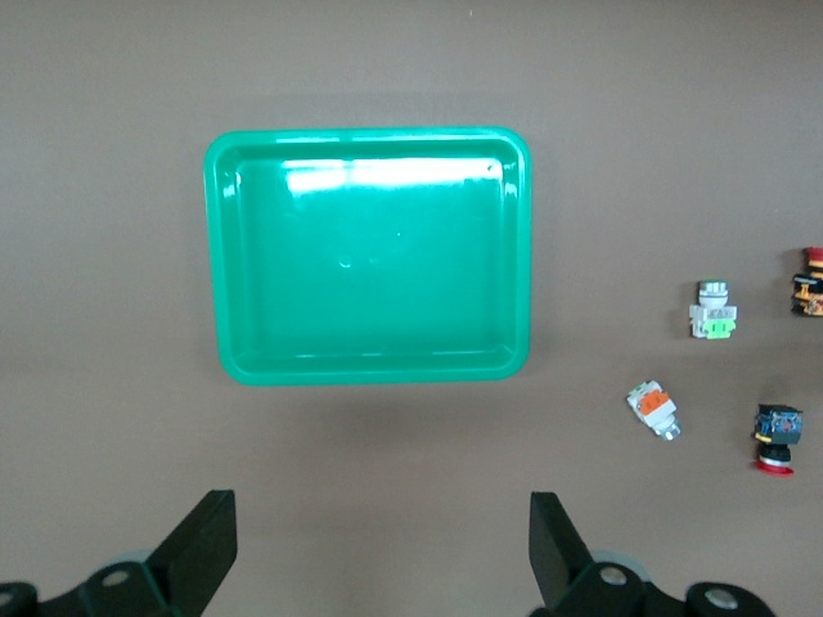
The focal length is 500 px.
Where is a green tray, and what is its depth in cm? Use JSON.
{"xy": [220, 257], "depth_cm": 51.1}
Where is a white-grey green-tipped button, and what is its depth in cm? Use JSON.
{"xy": [714, 312], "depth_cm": 53.7}
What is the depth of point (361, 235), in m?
0.54
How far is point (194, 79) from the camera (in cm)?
51.1
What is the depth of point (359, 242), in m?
0.54
